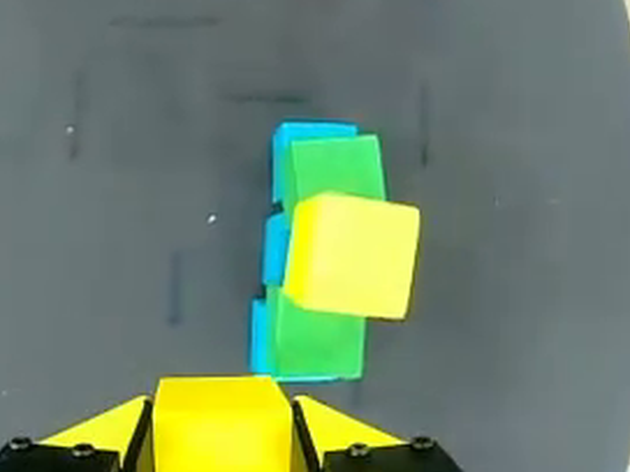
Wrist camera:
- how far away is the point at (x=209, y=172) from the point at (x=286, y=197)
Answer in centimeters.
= 5
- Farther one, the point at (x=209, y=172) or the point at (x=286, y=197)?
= point at (x=209, y=172)
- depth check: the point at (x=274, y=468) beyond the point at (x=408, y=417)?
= no
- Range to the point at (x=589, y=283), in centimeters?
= 25
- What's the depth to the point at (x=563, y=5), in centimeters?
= 26
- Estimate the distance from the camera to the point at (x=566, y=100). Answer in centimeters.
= 25
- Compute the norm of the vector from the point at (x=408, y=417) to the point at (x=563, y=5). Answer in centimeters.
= 26
